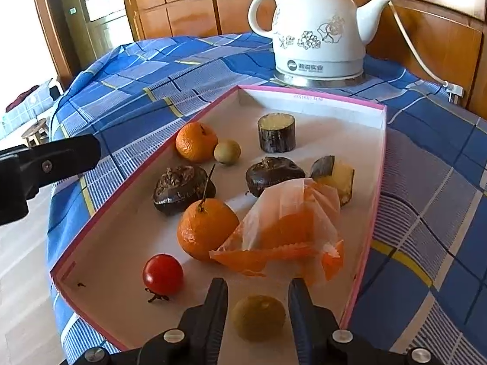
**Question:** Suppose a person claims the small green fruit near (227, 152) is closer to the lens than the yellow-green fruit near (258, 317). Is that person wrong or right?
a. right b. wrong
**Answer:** b

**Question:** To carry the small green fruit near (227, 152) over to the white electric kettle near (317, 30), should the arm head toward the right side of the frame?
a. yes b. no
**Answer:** a

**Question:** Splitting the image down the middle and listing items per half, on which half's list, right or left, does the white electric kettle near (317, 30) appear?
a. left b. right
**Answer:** b

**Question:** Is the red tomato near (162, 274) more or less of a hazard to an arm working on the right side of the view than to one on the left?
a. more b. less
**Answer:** b

